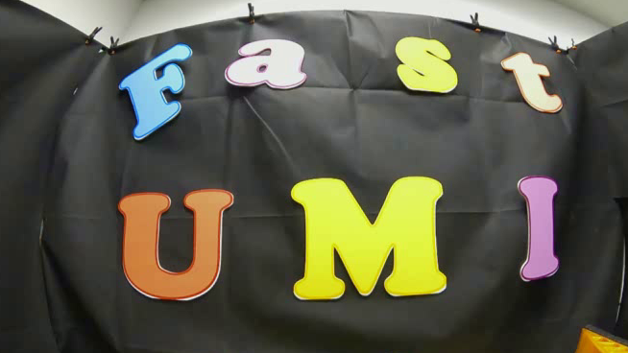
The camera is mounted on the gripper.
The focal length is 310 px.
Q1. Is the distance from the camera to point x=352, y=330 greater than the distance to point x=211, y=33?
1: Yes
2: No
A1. 2

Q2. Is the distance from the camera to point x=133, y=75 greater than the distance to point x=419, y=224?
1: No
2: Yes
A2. 2

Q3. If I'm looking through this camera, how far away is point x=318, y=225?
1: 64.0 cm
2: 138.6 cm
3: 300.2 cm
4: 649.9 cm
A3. 1

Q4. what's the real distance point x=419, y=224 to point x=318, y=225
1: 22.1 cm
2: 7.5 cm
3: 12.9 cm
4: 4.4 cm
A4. 1

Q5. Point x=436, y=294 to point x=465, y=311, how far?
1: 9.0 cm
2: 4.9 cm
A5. 1

